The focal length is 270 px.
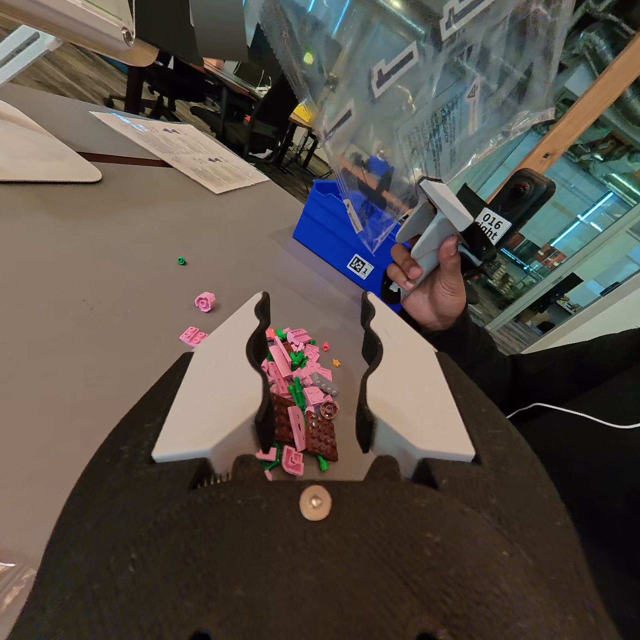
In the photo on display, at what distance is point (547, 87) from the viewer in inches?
7.55

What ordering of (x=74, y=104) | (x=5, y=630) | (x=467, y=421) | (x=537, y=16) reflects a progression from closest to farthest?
(x=467, y=421) < (x=5, y=630) < (x=537, y=16) < (x=74, y=104)

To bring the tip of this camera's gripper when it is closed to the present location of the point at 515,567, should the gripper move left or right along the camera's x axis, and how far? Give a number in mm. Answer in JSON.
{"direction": "right", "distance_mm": 31}

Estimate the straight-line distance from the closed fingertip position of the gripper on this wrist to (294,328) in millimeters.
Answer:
158

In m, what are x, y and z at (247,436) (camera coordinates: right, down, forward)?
(-0.018, 0.029, 0.068)

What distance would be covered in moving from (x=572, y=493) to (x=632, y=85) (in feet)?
14.41

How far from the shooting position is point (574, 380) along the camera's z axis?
1.060ft

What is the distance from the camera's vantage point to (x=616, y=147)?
394.3cm

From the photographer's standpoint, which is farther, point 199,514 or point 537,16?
point 537,16

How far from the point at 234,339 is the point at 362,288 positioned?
1.380 ft

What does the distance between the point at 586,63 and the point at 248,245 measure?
14.821 ft

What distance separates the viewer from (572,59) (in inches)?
119.00

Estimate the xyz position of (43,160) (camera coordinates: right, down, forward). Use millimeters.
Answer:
(-283, -164, 276)

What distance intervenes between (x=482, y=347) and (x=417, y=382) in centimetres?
35.7

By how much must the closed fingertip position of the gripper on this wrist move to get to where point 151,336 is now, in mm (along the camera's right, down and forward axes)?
(-129, 27, 53)

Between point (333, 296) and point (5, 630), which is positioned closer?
point (5, 630)

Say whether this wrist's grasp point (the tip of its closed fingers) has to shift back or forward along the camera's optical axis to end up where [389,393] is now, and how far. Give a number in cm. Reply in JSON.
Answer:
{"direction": "back", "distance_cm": 7.6}

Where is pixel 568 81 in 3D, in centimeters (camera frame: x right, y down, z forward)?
(265.9, -255.2, 287.7)

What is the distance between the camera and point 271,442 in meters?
0.18

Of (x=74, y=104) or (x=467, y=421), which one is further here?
(x=74, y=104)

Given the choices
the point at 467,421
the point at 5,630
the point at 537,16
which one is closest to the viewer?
the point at 467,421

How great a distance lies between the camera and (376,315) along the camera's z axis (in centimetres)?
11.2

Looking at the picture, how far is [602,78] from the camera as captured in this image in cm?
192.0

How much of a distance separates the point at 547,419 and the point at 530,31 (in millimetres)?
331

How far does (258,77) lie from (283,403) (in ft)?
15.75

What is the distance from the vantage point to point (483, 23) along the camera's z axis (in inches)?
6.17

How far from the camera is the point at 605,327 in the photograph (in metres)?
2.31
